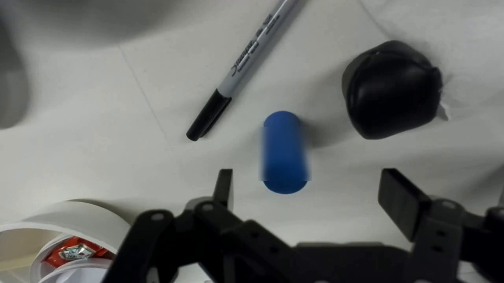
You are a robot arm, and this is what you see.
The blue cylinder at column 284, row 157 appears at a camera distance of seventeen centimetres.
